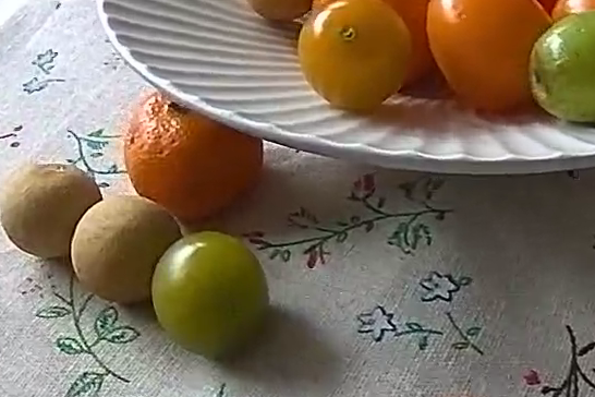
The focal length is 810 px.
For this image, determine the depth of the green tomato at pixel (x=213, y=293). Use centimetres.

Estimated at 16.8 cm.

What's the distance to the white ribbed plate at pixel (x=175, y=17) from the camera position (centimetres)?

Somewhere near 22.3 cm.

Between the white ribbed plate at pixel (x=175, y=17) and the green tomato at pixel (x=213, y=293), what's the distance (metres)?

I get 0.095 m.

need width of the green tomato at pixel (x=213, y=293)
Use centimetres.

About 2.6 cm.

